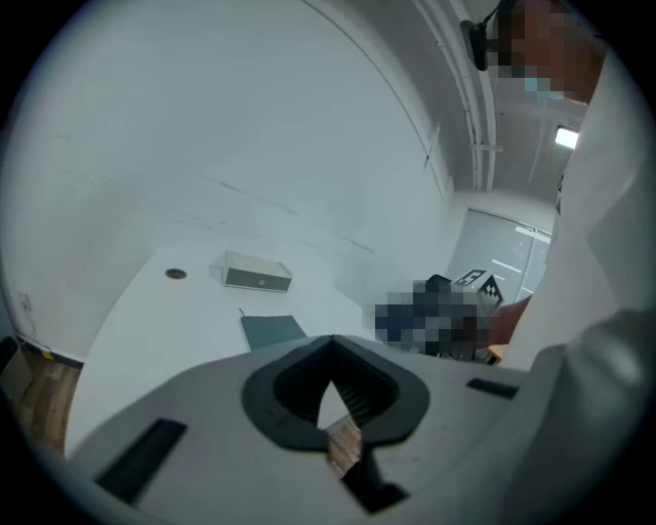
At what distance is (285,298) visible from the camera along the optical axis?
1.867ft

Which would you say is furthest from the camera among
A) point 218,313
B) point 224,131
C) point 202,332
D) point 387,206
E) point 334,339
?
point 387,206

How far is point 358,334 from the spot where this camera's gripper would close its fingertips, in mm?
485

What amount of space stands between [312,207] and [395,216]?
2.466 feet

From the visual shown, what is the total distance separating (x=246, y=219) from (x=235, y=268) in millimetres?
212

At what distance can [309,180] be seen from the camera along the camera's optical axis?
2.153 feet

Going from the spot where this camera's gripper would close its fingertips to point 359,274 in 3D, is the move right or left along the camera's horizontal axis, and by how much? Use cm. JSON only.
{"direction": "right", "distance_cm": 21.3}

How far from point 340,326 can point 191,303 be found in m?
0.477

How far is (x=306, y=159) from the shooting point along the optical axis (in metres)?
0.611

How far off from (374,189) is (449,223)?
196.7cm

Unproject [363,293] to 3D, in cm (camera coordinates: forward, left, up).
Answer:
(123.2, -28.2, -27.4)

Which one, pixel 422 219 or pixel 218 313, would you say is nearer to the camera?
pixel 218 313

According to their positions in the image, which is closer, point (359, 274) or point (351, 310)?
point (351, 310)

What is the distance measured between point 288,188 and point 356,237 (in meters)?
0.518

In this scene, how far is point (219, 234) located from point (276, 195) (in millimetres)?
272

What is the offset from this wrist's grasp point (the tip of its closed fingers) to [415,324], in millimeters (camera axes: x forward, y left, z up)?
(92, -120, -42)

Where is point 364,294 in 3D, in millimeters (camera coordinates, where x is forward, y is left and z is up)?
(1246, -295, -286)

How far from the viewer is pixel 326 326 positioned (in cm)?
50.4

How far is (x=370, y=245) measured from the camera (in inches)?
42.35

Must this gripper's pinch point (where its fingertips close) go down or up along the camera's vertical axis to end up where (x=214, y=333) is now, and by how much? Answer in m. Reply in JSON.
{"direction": "down", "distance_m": 0.102}

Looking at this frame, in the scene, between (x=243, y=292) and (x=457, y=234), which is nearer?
(x=243, y=292)

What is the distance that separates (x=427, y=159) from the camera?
120.4 centimetres

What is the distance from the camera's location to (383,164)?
89.2 centimetres

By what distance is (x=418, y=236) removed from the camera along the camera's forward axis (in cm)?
153.0

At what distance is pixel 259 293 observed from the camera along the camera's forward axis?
0.514 meters

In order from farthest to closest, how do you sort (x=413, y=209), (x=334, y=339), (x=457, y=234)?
(x=457, y=234) → (x=413, y=209) → (x=334, y=339)

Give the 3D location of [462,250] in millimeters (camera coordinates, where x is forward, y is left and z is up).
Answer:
(1866, -1980, 143)
